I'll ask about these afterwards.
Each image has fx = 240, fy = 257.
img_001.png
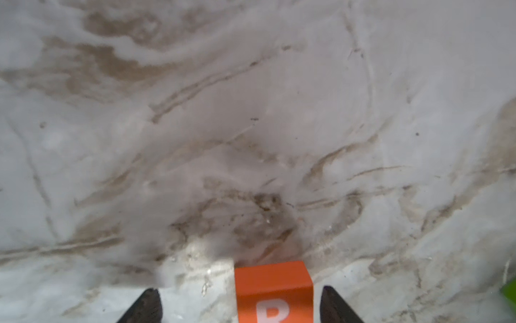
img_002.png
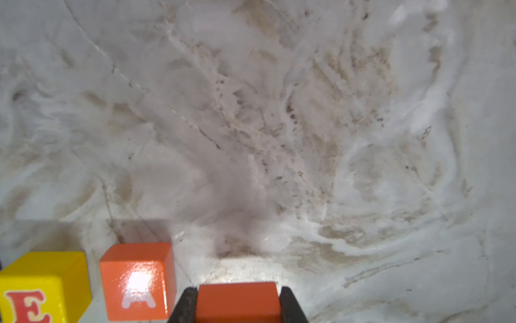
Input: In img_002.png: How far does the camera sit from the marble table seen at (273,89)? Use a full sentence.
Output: The camera is separated from the marble table seen at (273,89) by 4.3 inches.
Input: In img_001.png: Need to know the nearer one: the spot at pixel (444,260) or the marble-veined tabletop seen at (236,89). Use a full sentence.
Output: Between the spot at pixel (444,260) and the marble-veined tabletop seen at (236,89), the lens is nearest to the marble-veined tabletop seen at (236,89).
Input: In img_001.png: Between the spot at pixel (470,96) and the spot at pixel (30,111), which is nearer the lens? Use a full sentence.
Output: Looking at the spot at pixel (30,111) and the spot at pixel (470,96), the camera sits closer to the spot at pixel (30,111).
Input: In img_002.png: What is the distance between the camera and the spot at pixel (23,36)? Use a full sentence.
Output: Looking through the camera, the spot at pixel (23,36) is about 3.7 inches away.
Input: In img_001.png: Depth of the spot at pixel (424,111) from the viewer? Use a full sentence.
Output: The image puts the spot at pixel (424,111) at a depth of 3.8 inches.
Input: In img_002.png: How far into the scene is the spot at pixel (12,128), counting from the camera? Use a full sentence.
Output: From the lens, the spot at pixel (12,128) is about 4.0 inches away.
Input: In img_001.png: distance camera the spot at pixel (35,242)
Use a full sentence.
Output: The range from the camera to the spot at pixel (35,242) is 3.4 inches.
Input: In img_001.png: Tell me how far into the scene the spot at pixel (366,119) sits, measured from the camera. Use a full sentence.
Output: In camera coordinates, the spot at pixel (366,119) has a depth of 3.7 inches.
